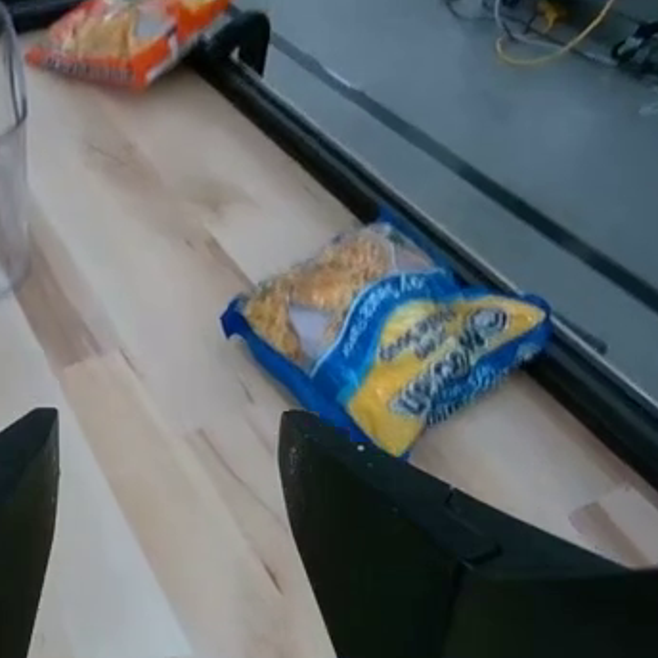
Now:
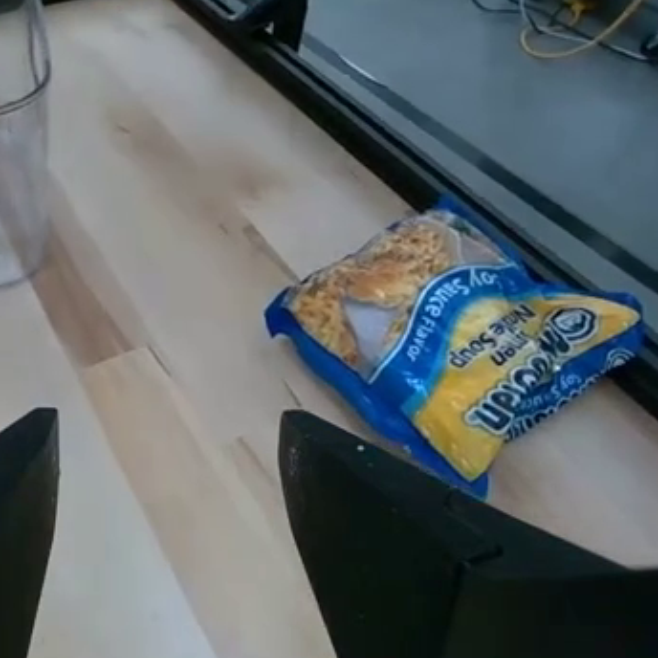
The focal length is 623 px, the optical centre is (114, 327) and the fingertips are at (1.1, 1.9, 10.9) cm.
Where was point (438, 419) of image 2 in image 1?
[368, 408]
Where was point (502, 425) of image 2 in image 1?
[420, 411]
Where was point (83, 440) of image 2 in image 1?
[61, 434]
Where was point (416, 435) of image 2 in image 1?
[349, 421]
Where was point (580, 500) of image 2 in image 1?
[491, 475]
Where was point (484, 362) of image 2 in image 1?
[409, 356]
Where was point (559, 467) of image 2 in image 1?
[474, 448]
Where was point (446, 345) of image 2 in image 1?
[376, 342]
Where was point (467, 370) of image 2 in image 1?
[394, 363]
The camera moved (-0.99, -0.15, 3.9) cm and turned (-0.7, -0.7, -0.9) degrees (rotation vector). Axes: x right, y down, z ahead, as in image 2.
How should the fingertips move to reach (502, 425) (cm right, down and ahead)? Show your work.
Match in image 1: (420, 411)
Lens distortion: small
Corrected for the turn = (420, 411) rotated by (0.7, 0.7, 0.9) degrees = (428, 409)
Disparity in x = 428 - 502 = -74 px
Pixels from centre = 428 - 114 = 314 px
Depth = (focal length × move right - pixels from centre × move ahead) / disparity = (623 × (-0.99) - 314 × 3.9) / (-74) = (-616.77 - 1224.6) / (-74) = -1841.37 / (-74) = 24.9 cm
Right of the camera ≈ 15.7 cm
Down from the camera ≈ 4.0 cm
Offset = (right, down, depth) - fingertips = (15.7, 4.0, 24.9) - (1.1, 1.9, 10.9) = (14.6, 2.1, 14.0) cm
Would closing now pinch that exact spot? no
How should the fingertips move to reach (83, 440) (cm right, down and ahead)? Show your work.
Match in image 1: (61, 434)
Lens distortion: small
Corrected for the turn = (61, 434) rotated by (0.7, 0.7, 0.9) degrees = (67, 425)
Disparity in x = 67 - 83 = -16 px
Pixels from centre = 67 - 114 = -47 px
Depth = (focal length × move right - pixels from centre × move ahead) / disparity = (623 × (-0.99) - (-47) × 3.9) / (-16) = (-616.77 - (-183.3)) / (-16) = -433.47 / (-16) = 27.1 cm
Right of the camera = (x - centre x) × depth / focal length = (83 - 114) × 27.1 / 623 = -1.3 cm
Down from the camera = (y - centre y) × depth / focal length = (440 - 327) × 27.1 / 623 = 4.9 cm
Offset = (right, down, depth) - fingertips = (-1.3, 4.9, 27.1) - (1.1, 1.9, 10.9) = (-2.4, 3.0, 16.2) cm
Would closing now pinch that exact spot? no
